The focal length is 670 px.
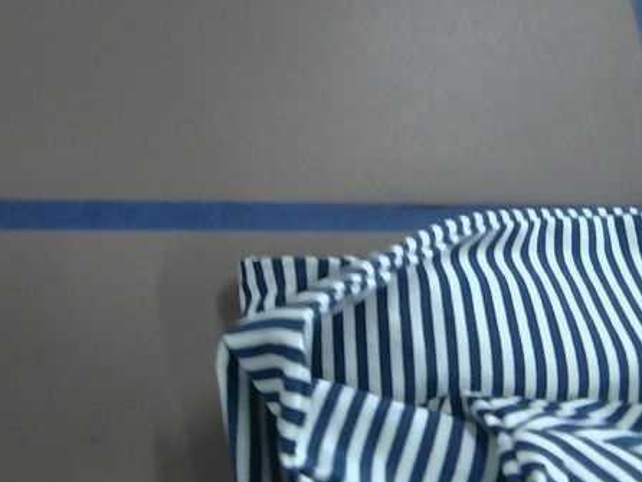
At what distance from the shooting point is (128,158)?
0.215m

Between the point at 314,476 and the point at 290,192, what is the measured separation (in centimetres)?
8.9

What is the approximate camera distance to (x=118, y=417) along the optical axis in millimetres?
194

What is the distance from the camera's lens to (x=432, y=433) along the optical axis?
18.9 cm

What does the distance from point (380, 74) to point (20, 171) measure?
0.126m

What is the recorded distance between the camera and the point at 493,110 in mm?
240

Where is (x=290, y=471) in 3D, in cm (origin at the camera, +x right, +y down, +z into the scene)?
(-0.8, 6.1, 18.0)

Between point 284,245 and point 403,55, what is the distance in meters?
0.084

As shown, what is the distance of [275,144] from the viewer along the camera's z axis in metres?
0.224

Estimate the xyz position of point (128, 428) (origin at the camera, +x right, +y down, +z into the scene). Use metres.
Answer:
(-0.055, 0.054, 0.194)

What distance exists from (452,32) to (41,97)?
0.484ft

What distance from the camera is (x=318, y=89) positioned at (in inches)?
9.13

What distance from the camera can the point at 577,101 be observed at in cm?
24.7

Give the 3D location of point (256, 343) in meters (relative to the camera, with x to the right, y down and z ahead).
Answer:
(-0.018, 0.028, 0.187)

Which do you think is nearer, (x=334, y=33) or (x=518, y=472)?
(x=518, y=472)

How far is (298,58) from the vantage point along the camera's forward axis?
0.767ft

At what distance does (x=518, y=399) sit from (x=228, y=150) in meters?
0.119

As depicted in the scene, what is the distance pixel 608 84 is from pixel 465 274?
102 mm

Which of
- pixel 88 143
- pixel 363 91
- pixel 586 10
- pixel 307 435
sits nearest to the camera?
pixel 307 435

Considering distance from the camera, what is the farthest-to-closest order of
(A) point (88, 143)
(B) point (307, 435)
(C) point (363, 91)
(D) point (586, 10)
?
(D) point (586, 10) → (C) point (363, 91) → (A) point (88, 143) → (B) point (307, 435)

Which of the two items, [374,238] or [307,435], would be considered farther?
[374,238]

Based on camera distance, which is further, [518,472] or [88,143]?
[88,143]

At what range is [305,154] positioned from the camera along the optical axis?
0.738ft
